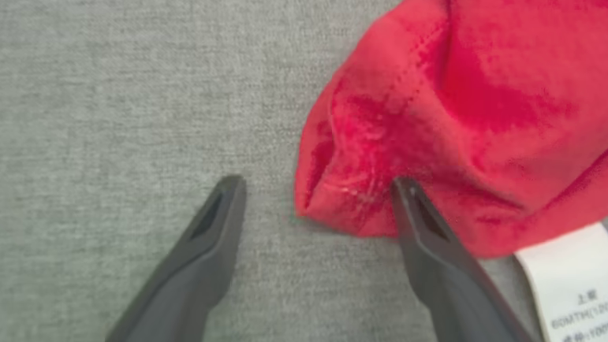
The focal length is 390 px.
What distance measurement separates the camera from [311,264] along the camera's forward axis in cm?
9.8

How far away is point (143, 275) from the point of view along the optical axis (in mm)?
95

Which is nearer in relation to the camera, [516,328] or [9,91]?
[516,328]

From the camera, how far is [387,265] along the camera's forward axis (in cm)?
9.9

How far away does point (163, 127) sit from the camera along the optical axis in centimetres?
10.8

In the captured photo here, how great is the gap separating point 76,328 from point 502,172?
0.356ft

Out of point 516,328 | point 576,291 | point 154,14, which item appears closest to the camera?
point 516,328

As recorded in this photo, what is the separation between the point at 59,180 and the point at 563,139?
0.13 metres

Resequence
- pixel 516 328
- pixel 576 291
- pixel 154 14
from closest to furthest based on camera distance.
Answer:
pixel 516 328, pixel 576 291, pixel 154 14

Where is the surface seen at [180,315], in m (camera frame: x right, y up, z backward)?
(-0.021, -0.025, -0.068)

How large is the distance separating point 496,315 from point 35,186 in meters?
0.11

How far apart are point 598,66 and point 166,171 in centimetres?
11.8

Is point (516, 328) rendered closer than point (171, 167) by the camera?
Yes

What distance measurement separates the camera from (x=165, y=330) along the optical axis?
65 millimetres

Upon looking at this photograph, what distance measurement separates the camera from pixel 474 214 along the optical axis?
0.321 feet

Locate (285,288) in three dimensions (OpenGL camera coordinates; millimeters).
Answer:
(-5, -29, -96)

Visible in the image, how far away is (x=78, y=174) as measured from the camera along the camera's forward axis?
103 millimetres

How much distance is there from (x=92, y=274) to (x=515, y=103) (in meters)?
0.11

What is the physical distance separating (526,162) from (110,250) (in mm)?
106

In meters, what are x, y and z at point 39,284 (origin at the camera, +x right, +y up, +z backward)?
(-0.062, -0.027, -0.094)

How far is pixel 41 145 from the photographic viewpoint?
0.344 ft

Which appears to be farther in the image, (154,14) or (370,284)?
(154,14)

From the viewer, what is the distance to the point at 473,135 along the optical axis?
0.323 ft
